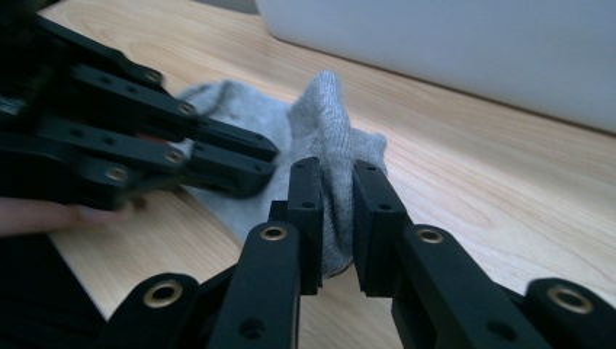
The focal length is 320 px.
Work out how far point [69, 154] is from the camera's viewpoint. Give it in cm. A rough figure will do. Leave out the unit. 11
Work out how far point [55, 35] is from the camera's viewpoint. Give it in cm. A rough figure will do. Leave out the unit. 13
Point [87, 156] further away than point [217, 202]? Answer yes or no. no
